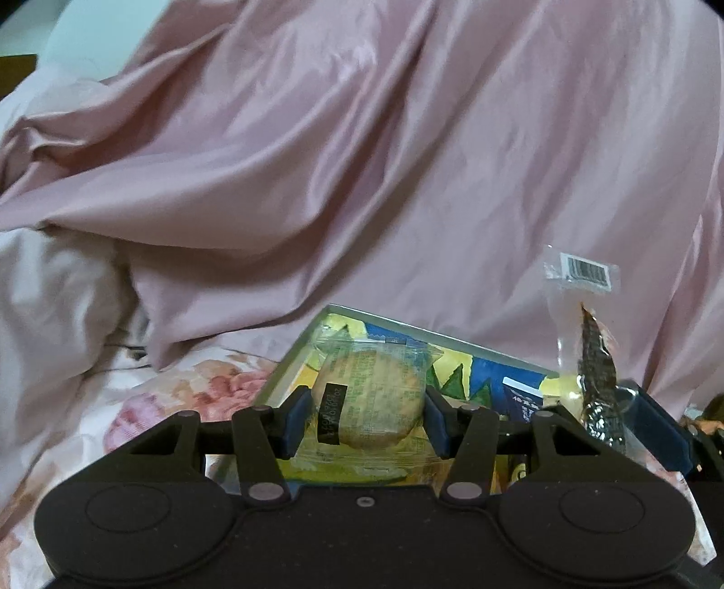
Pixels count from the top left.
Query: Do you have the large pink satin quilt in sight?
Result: yes
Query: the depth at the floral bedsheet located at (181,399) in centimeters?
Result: ~22.9cm
